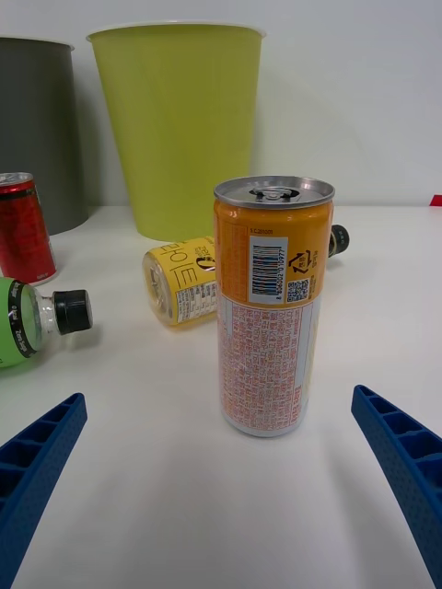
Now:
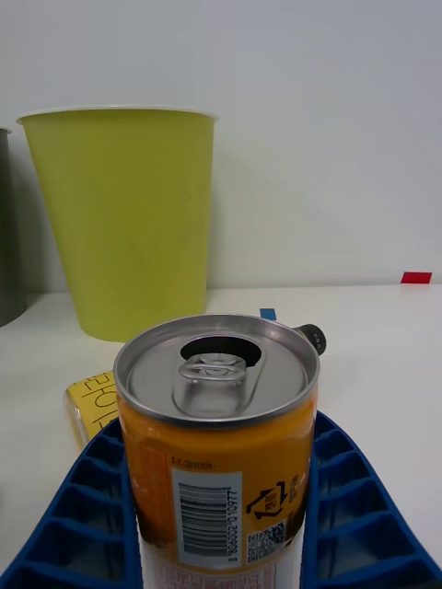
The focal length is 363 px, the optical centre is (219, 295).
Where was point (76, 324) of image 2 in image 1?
[133, 229]
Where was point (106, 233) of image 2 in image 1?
[164, 142]
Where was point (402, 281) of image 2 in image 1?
[431, 203]
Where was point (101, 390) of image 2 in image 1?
[174, 251]
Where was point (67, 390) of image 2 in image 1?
[148, 252]
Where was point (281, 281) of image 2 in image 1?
hidden
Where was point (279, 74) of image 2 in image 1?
out of view
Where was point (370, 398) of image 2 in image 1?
[381, 286]
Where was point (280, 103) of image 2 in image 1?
[326, 17]
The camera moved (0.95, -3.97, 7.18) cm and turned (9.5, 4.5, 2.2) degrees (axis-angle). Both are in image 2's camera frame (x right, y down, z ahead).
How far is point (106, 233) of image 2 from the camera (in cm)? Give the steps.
In image 1: (164, 142)
Lens distortion: small
With the camera's turn undone = (164, 142) rotated by (-9.5, -4.5, -2.2) degrees = (134, 210)
Disparity in x = 134 - 106 = 28 px
Pixels from centre = 134 - 219 = -85 px
Depth = (focal length * move right - pixels from centre * move ahead) / disparity = (363 * 0.95 - (-85) * 7.18) / 28 = (344.85 - (-610.3)) / 28 = 955.15 / 28 = 34.1 cm
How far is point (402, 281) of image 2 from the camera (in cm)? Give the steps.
In image 1: (431, 203)
Lens distortion: small
With the camera's turn undone = (431, 203) rotated by (-9.5, -4.5, -2.2) degrees = (387, 260)
Disparity in y = 260 - 281 = -21 px
Pixels from centre = 260 - 295 = -35 px
Depth = (focal length * move down - pixels from centre * move ahead) / disparity = (363 * (-3.97) - (-35) * 7.18) / (-21) = (-1441.11 - (-251.3)) / (-21) = -1189.81 / (-21) = 56.7 cm
